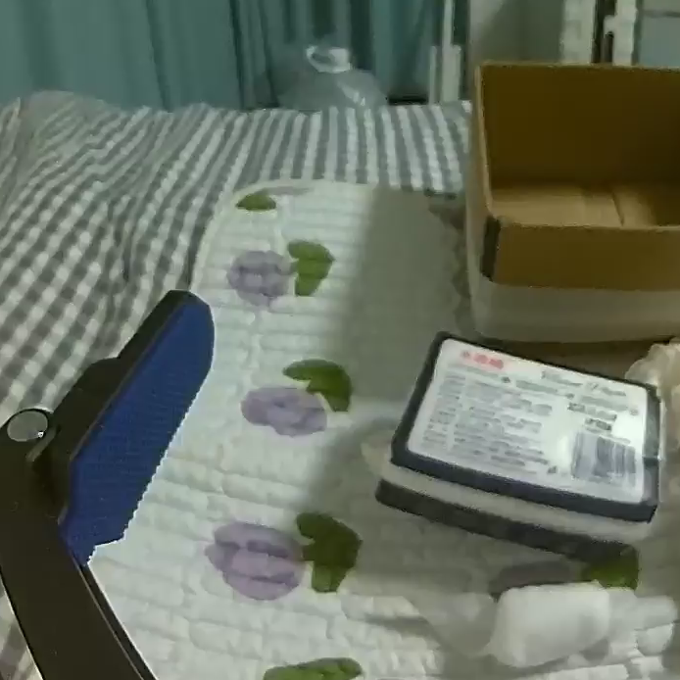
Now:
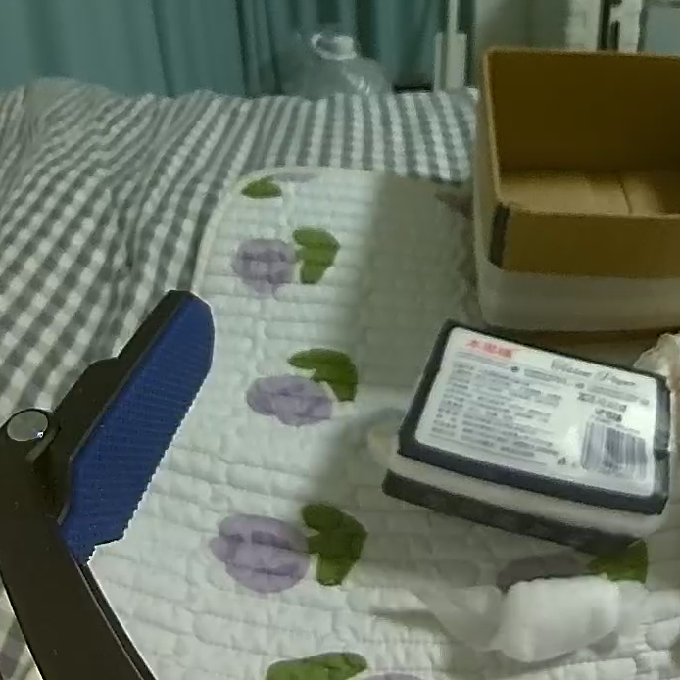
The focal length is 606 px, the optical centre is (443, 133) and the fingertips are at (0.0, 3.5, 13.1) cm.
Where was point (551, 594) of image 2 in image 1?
[543, 601]
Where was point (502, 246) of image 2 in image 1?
[493, 258]
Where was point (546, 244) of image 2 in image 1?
[537, 256]
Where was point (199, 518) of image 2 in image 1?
[195, 527]
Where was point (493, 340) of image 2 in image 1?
[484, 351]
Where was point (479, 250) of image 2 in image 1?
[471, 262]
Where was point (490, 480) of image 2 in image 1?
[482, 489]
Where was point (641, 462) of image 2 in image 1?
[631, 471]
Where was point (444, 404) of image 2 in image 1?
[436, 414]
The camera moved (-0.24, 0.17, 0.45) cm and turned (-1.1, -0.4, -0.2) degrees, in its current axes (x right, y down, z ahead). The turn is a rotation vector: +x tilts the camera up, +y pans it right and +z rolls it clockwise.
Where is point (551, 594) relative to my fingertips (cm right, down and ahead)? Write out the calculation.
In image 1: (543, 601)
Lens distortion: too large to triangulate
Depth by eye ≈ 18.2 cm
Right of the camera ≈ 4.2 cm
Down from the camera ≈ 17.9 cm
From the fingertips = (right, down, depth) − fingertips = (4.2, 17.9, 18.2) − (0.0, 3.5, 13.1) = (4.2, 14.4, 5.1) cm
Between the fingers? no
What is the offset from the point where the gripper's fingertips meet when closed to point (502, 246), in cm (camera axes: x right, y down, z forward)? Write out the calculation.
In image 1: (493, 258)
Lens distortion: small
With the camera's turn undone = (493, 258) rotated by (1.1, 0.4, 0.2) degrees = (497, 246)
Disparity in x = 497 − 502 = -5 px, too small to triangulate
Depth by eye ≈ 30.4 cm
Right of the camera = (x − centre x) × depth / focal length = (502 − 443) × 30.4 / 606 = 3.0 cm
Down from the camera = (y − centre y) × depth / focal length = (246 − 133) × 30.4 / 606 = 5.7 cm
From the fingertips = (right, down, depth) − fingertips = (3.0, 5.7, 30.4) − (0.0, 3.5, 13.1) = (3.0, 2.2, 17.3) cm
Between the fingers? no
